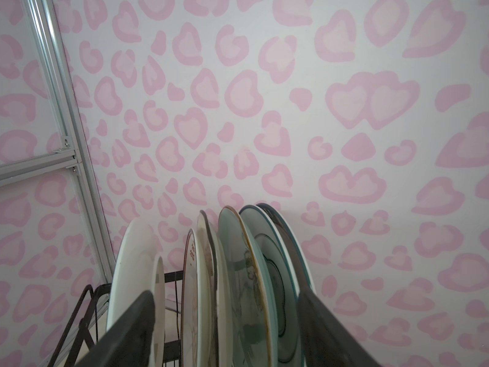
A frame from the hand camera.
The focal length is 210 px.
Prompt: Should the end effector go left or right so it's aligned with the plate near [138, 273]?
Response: Left.

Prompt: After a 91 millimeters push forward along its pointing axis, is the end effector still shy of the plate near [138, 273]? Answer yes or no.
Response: No.

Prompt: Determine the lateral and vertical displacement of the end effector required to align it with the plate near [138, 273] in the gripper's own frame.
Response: 77 millimeters left; 61 millimeters down.

